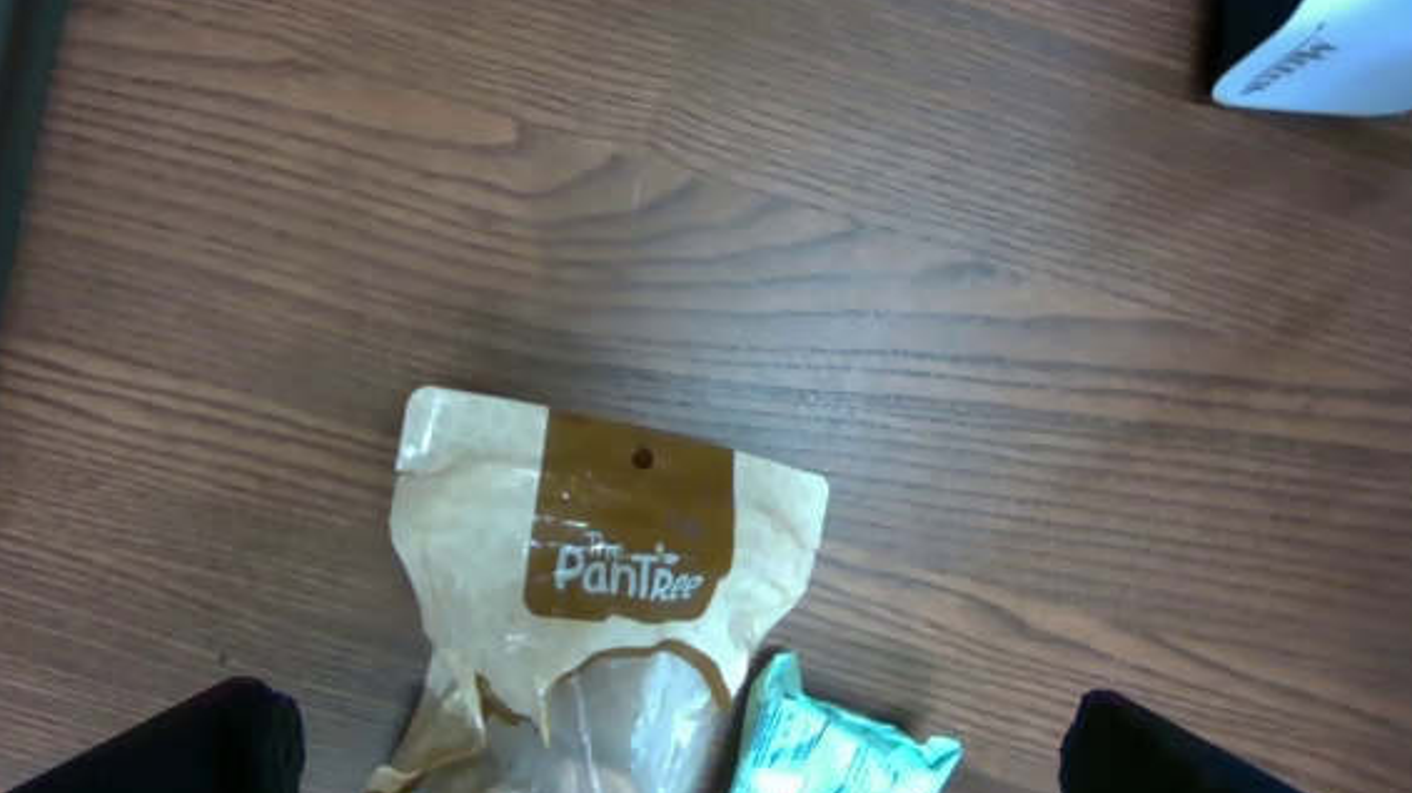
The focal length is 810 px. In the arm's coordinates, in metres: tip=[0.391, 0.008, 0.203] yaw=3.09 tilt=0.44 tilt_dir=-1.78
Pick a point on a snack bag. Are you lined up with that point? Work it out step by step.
Snack bag: at (597, 552)
Where the gripper would land: (632, 539)
Error right in the image: about -0.011 m
Error up in the image: about -0.004 m
Image right, in the arm's axes = (cos(yaw), sin(yaw)) = (cos(3.09), sin(3.09)) = (-0.999, 0.052)
Image up, in the arm's axes = (-sin(yaw), cos(yaw)) = (-0.052, -0.999)
Move = error right * image right + error up * image up = -0.011 * (-0.999, 0.052) + (-0.004) * (-0.052, -0.999) = (0.011, 0.003) m
New position = tip + move = (0.391, 0.008) + (0.011, 0.003) = (0.402, 0.011) m
Distance to move = sqrt(0.011^2 + 0.003^2) = 0.011 m
Lined up (within 0.02 m)? 0.011 < 0.02, so yes
